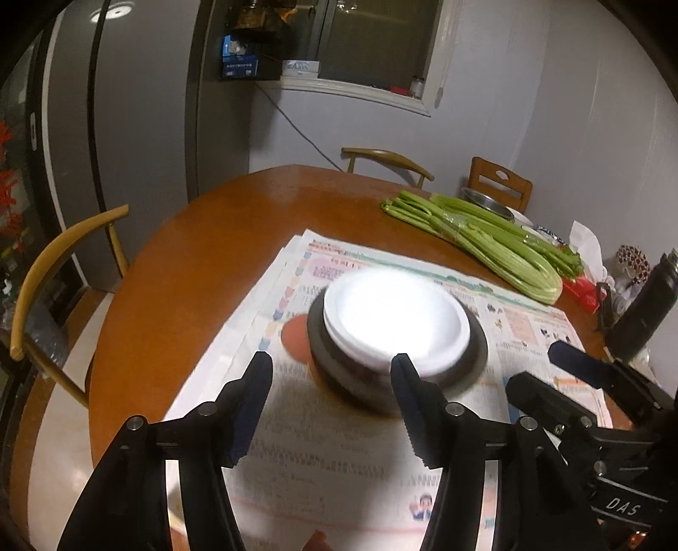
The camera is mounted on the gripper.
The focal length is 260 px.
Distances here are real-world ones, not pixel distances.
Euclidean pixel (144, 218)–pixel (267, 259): 81.8 cm
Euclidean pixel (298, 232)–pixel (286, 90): 113.0 cm
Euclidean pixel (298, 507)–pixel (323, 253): 30.9 cm
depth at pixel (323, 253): 36.8 cm
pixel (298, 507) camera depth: 13.6 cm
